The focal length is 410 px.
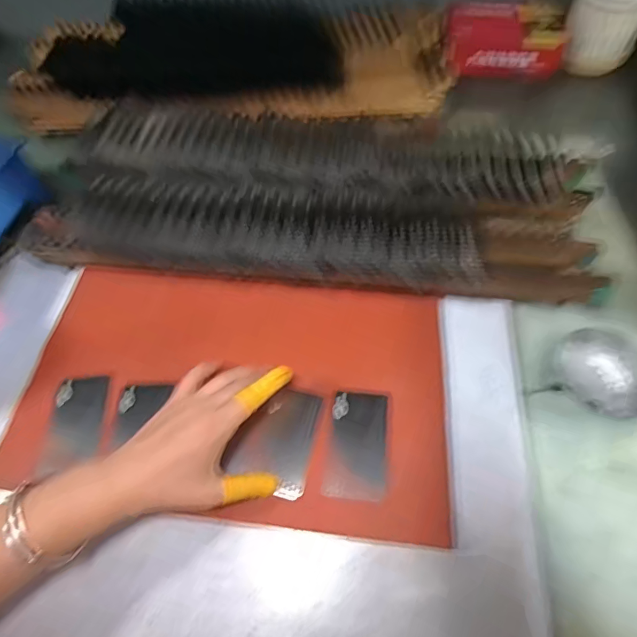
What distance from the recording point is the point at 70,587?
1.042ft

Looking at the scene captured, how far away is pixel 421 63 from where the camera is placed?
0.515 metres

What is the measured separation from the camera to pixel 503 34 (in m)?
0.583

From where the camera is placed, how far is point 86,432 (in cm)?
39.7

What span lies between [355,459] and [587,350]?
24.0cm

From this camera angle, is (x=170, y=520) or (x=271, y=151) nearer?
(x=170, y=520)

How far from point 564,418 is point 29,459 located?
47.7 centimetres

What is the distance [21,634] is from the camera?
30.6 cm

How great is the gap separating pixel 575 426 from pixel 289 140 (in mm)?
383

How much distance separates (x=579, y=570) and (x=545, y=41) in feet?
2.102

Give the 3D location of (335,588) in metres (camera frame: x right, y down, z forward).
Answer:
(0.013, 0.201, 0.308)

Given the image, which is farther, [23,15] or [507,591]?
[23,15]

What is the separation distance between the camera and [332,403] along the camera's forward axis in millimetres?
368

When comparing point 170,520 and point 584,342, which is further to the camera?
point 584,342

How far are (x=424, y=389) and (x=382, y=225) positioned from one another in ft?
0.500

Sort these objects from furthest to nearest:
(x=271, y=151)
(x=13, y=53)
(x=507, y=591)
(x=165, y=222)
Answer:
(x=13, y=53)
(x=271, y=151)
(x=165, y=222)
(x=507, y=591)

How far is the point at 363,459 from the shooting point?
347mm

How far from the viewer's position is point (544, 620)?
29.0cm

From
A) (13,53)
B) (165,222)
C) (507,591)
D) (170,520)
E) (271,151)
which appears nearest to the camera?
(507,591)

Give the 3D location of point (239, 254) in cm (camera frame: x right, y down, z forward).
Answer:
(-7.0, -5.6, 36.5)

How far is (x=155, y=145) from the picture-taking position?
0.447 m

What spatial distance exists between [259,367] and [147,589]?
18.8 cm

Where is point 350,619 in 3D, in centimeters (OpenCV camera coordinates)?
(2.3, 21.6, 29.7)
